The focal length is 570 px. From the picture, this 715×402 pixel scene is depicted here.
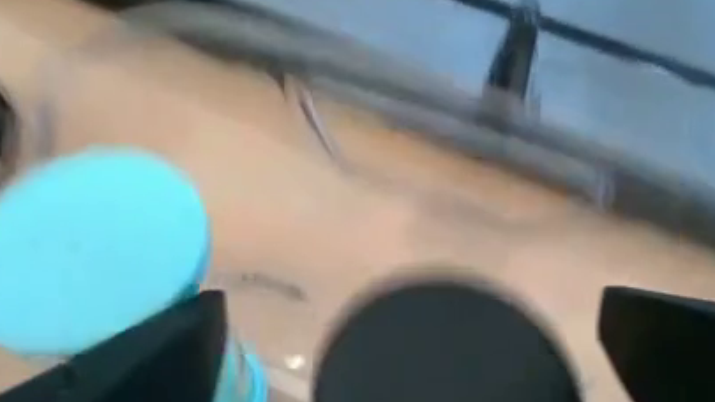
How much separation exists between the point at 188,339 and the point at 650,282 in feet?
0.645

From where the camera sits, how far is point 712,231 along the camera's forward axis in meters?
0.235

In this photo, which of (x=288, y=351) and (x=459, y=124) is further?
(x=459, y=124)

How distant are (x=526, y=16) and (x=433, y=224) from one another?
0.101 m

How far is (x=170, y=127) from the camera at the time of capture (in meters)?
0.250

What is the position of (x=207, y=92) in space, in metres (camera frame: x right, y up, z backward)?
(-0.068, 0.049, -0.263)

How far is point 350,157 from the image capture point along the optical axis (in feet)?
0.814

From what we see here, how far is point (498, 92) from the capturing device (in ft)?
0.817

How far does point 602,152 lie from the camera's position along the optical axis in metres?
0.249

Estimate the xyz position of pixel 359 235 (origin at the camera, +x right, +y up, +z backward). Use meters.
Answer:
(0.001, -0.014, -0.227)

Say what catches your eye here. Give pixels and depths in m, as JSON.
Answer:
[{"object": "black-capped cylinder", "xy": [449, 383], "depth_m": 0.096}]

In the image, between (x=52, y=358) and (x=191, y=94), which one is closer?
(x=52, y=358)

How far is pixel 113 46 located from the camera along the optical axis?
0.900ft

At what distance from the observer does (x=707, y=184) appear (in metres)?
0.247

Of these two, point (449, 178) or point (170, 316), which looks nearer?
point (170, 316)

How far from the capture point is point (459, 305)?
0.345ft

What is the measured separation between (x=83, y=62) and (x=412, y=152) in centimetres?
15.6
